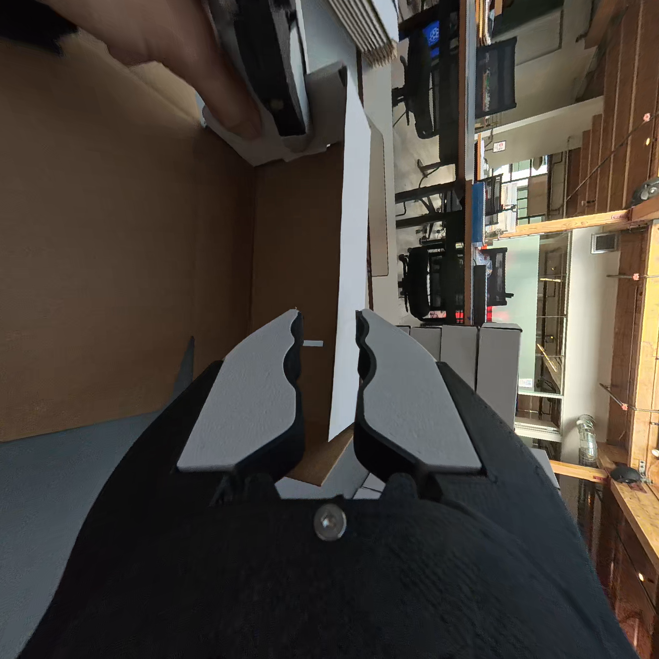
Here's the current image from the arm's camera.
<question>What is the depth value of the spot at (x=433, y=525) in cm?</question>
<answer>4.9 cm.</answer>
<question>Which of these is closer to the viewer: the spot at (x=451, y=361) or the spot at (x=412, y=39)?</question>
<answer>The spot at (x=451, y=361).</answer>
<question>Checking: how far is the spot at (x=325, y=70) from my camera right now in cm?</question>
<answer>15.1 cm.</answer>
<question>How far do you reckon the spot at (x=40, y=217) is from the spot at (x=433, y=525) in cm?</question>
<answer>18.8 cm.</answer>
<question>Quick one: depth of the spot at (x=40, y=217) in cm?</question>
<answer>12.5 cm.</answer>
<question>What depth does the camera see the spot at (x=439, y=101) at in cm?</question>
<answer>151.6 cm.</answer>
